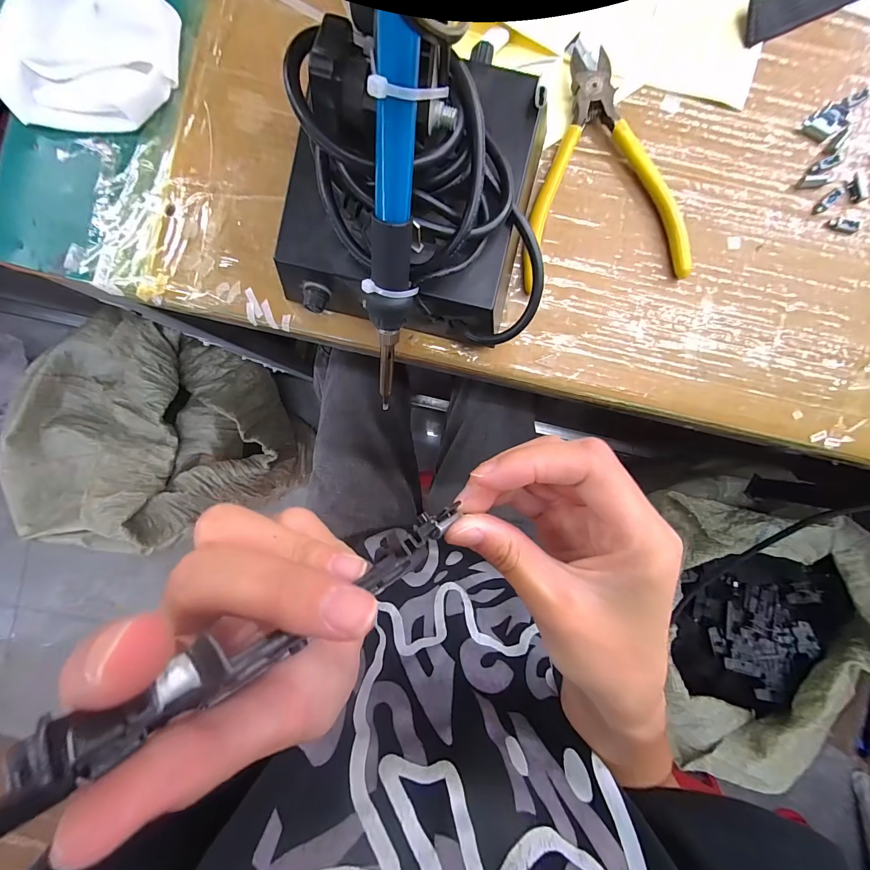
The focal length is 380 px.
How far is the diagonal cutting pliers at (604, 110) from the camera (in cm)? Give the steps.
Edge pixels: (579, 34), (685, 278)
Real span across the view ~ 17.2 cm
Span in the image = sqrt((685 - 579)**2 + (278 - 34)**2) = 266 px
Depth = focal length * real span / span in the image = 380 * 17.2 / 266 = 24.6 cm
